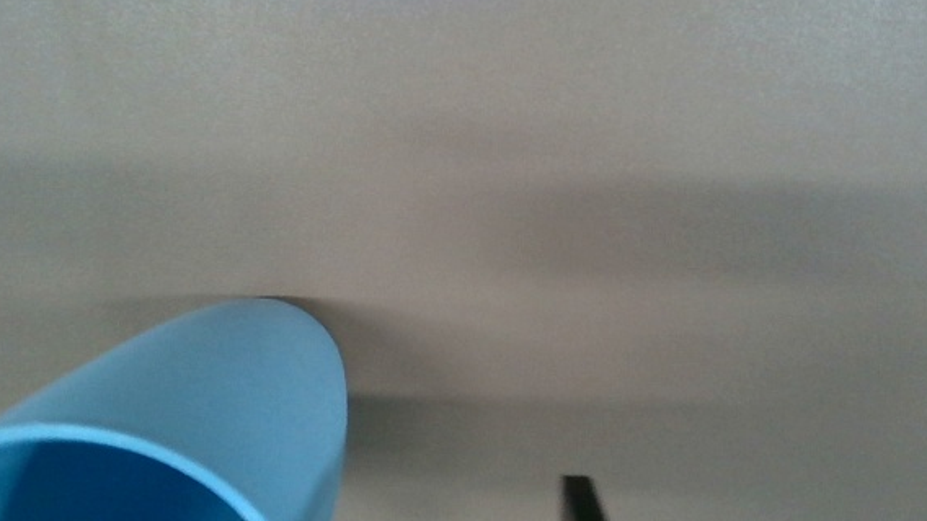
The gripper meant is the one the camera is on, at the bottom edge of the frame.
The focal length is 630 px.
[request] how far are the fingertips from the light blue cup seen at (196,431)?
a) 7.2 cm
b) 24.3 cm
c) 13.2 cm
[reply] a) 7.2 cm
